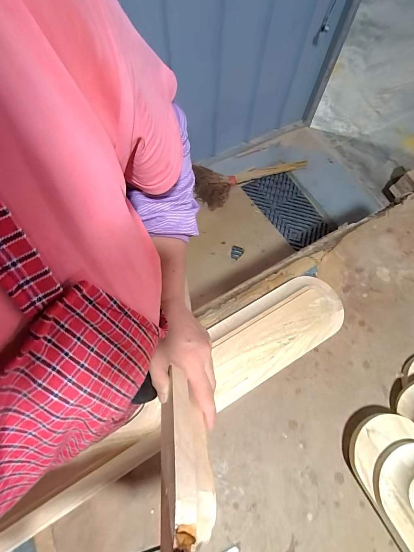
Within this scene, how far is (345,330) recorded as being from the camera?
52.6 cm

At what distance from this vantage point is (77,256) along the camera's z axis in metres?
0.16

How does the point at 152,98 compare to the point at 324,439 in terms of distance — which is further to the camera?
the point at 324,439

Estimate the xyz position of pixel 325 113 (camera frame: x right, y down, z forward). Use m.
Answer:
(0.758, -1.044, 1.818)

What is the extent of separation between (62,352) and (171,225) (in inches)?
7.37

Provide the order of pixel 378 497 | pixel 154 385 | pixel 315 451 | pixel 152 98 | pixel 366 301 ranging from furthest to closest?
pixel 366 301 → pixel 315 451 → pixel 378 497 → pixel 154 385 → pixel 152 98

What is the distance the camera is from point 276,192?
4.927 ft

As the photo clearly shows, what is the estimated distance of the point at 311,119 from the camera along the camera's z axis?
5.371 feet

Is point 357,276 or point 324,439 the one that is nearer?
point 324,439

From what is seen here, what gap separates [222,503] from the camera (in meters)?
0.42

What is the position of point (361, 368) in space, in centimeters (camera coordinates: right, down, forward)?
(27.7, 16.5, 50.4)

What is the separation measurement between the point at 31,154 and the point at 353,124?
80.12 inches

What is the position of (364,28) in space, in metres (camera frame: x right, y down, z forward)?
(1.077, -1.695, 1.941)

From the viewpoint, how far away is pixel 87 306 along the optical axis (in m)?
0.17

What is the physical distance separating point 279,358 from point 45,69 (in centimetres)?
47.0

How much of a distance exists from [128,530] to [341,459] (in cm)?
33.7

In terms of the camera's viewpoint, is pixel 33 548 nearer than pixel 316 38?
Yes

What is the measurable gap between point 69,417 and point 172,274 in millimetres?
178

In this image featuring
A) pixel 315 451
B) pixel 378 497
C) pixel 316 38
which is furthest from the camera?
pixel 316 38

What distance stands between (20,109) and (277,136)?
5.673ft

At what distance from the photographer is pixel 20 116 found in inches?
4.88

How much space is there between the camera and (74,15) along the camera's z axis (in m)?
0.14

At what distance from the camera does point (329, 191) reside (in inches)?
64.28
